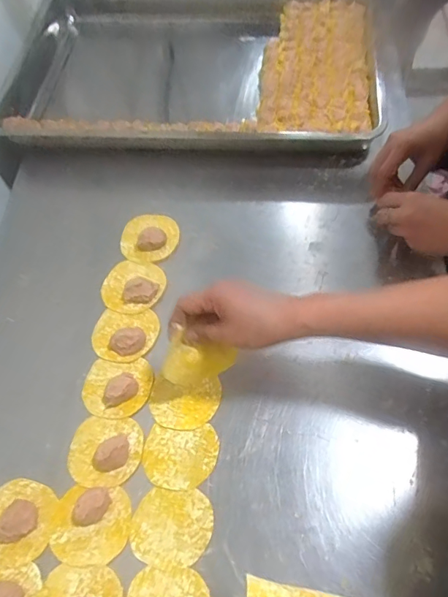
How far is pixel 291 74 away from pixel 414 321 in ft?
1.78

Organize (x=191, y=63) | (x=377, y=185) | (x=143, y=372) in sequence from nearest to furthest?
(x=143, y=372) → (x=377, y=185) → (x=191, y=63)

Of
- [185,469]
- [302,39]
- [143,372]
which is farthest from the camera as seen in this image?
[302,39]

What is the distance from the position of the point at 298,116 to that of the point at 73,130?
0.34 meters

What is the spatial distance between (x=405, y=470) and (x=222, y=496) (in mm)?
192

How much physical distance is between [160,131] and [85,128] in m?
0.12

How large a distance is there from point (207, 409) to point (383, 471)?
0.660 feet

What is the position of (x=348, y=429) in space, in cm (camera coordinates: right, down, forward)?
(13.7, 14.4, 48.6)

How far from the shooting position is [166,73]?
964mm

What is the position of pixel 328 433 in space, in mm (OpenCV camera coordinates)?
(115, 148, 487)

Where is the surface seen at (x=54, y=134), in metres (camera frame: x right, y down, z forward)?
(-0.250, -0.242, 0.728)

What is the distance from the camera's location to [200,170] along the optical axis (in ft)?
2.40

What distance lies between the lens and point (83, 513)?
17.61 inches

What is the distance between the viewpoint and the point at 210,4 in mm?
923

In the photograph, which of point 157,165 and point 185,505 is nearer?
point 185,505

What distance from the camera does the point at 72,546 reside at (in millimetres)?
456

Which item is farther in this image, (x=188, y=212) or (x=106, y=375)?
(x=188, y=212)

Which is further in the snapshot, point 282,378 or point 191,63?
point 191,63

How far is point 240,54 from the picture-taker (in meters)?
0.87

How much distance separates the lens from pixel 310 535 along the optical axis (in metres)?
0.44

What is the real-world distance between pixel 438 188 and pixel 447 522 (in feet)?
5.09

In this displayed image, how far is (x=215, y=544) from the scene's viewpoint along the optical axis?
442 mm

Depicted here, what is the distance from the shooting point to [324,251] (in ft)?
2.01
